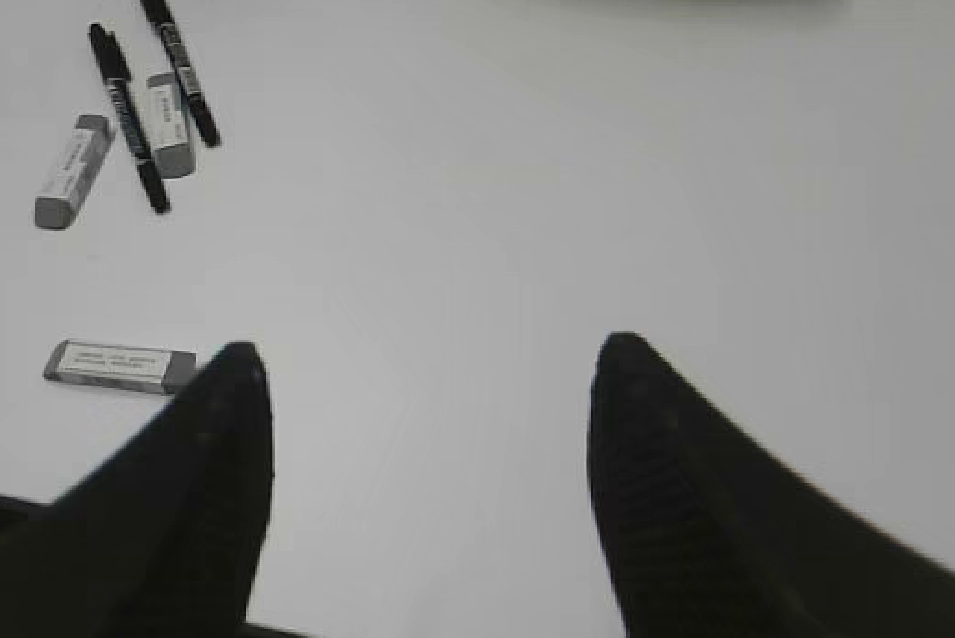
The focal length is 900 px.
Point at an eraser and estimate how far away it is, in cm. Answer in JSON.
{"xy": [148, 370], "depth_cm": 35.4}
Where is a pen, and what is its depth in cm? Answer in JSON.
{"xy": [115, 71], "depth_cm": 46.0}
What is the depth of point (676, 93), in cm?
45.3
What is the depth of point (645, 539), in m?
0.10
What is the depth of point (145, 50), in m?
0.48
